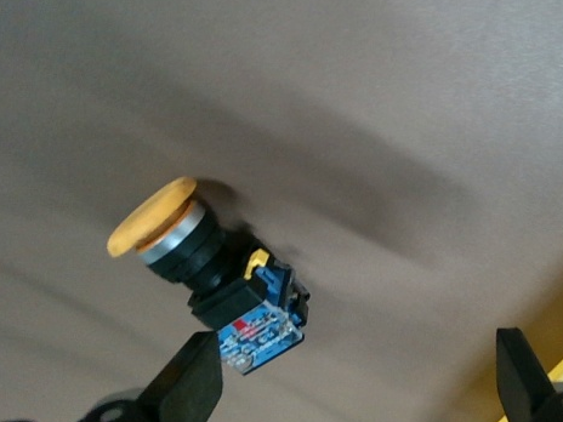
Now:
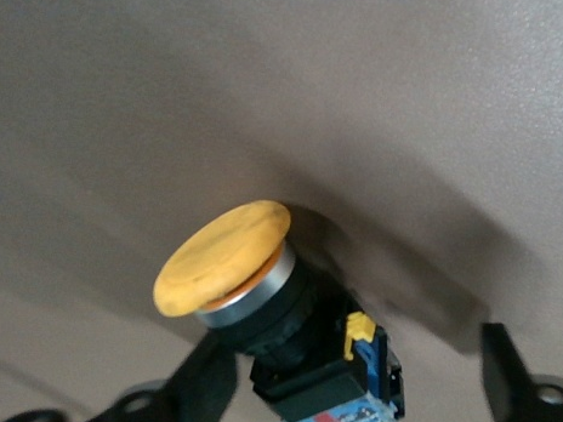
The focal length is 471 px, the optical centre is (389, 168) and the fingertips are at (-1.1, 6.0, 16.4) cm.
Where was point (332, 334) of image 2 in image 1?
[239, 264]
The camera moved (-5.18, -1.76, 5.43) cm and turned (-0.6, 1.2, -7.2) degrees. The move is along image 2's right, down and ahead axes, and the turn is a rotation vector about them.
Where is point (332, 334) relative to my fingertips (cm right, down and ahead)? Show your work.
Same point in image 1: (239, 264)
Lens distortion: small
Corrected for the turn = (239, 264) rotated by (0.6, -1.2, 7.2) degrees = (218, 239)
Parallax in x = 218 - 332 = -114 px
Pixels from centre = 218 - 389 = -171 px
Depth = (focal length * move right - pixels from centre * move ahead) / parallax = (471 * (-5.18) - (-171) * 5.43) / (-114) = (-2439.78 - (-928.53)) / (-114) = -1511.25 / (-114) = 13.3 cm
Right of the camera = (x - centre x) * depth / focal length = (332 - 389) * 13.3 / 471 = -1.6 cm
Down from the camera = (y - centre y) * depth / focal length = (334 - 168) * 13.3 / 471 = 4.7 cm
From the fingertips = (right, down, depth) - fingertips = (-1.6, 4.7, 13.3) - (-1.1, 6.0, 16.4) = (-0.5, -1.3, -3.1) cm
If I closed now, would that point be between the fingertips? maybe
